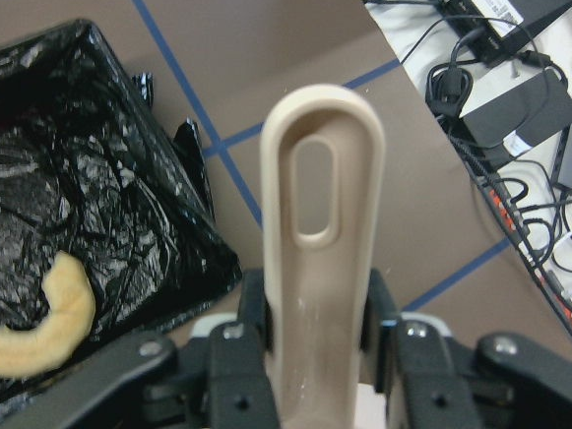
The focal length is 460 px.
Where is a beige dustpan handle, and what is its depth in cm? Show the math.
Pixel: (315, 272)
Endpoints: (265, 256), (370, 256)
Span in the image = 370 - 265 = 105 px
True span ≈ 3.1 cm
Distance from the camera = focal length · true span / span in the image = 460 · 3.1 / 105 = 13.6 cm
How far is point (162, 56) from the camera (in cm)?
47.5
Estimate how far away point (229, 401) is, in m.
0.082
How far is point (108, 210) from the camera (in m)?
0.423
